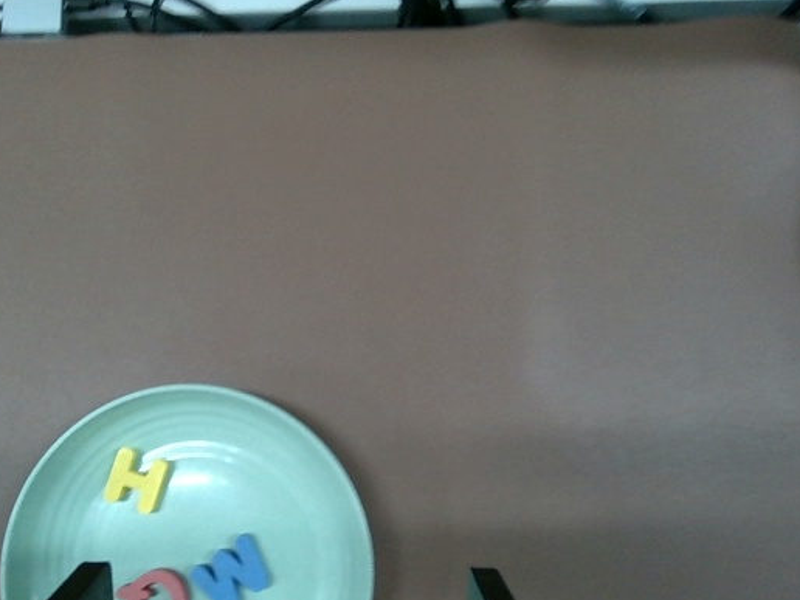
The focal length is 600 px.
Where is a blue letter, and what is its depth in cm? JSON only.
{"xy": [236, 568], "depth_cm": 33.3}
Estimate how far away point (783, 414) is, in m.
0.345
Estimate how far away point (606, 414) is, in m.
0.347
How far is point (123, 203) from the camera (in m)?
0.370
